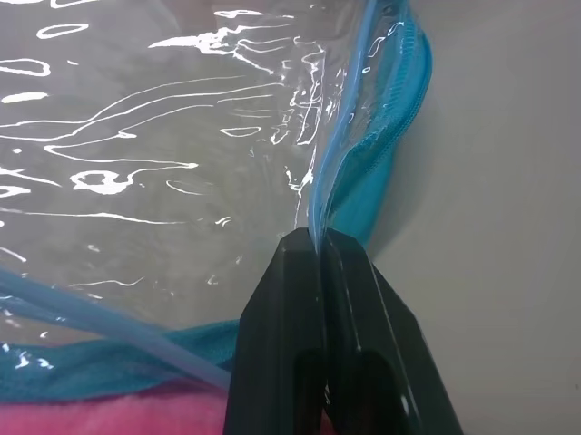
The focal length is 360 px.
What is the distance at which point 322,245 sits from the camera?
0.080 metres

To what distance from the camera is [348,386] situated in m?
0.061

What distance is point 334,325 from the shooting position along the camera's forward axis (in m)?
0.065

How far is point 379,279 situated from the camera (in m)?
0.074

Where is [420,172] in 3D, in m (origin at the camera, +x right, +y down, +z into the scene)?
(0.063, -0.023, 0.173)

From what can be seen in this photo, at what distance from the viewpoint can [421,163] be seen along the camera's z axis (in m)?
0.175

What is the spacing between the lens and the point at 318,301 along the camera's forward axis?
6.3 centimetres

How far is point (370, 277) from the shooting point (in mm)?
69

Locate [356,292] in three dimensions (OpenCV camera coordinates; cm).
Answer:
(1.2, 1.3, 6.6)

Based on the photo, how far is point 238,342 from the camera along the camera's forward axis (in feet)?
0.201

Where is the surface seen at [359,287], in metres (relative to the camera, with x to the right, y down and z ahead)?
(0.013, 0.013, 0.067)

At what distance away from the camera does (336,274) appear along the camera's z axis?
0.070m
